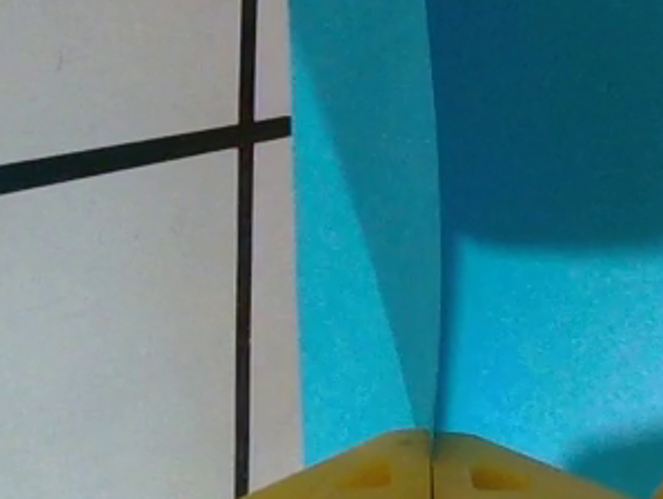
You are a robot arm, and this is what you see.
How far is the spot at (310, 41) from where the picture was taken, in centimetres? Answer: 11.3 cm
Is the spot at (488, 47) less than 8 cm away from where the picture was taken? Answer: No
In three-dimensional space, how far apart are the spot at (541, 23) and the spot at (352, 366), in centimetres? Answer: 5.2 cm
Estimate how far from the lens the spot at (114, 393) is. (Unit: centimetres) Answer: 14.4 cm
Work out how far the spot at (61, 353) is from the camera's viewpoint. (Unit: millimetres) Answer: 134 mm
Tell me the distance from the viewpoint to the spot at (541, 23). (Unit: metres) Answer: 0.101 m
